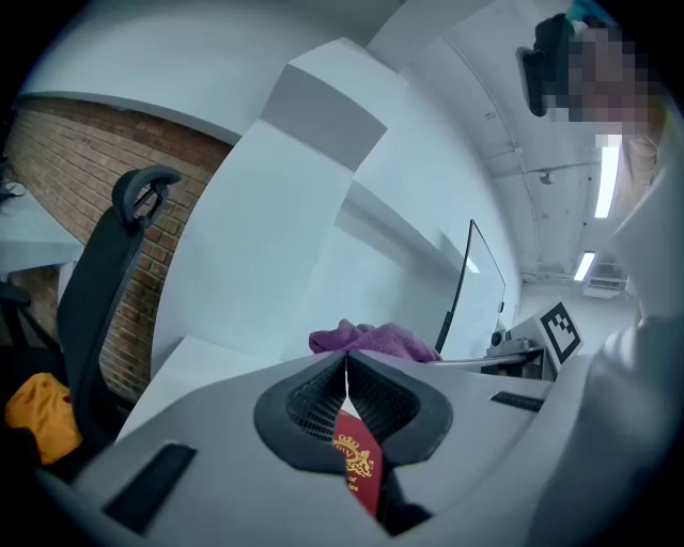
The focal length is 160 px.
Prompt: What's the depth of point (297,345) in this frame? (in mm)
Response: 668

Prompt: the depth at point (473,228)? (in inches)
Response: 31.0

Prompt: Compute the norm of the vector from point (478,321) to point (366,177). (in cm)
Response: 117.3

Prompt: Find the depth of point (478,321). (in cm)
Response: 91.2

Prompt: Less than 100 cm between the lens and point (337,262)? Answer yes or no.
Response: Yes

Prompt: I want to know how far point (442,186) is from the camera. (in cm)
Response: 87.8

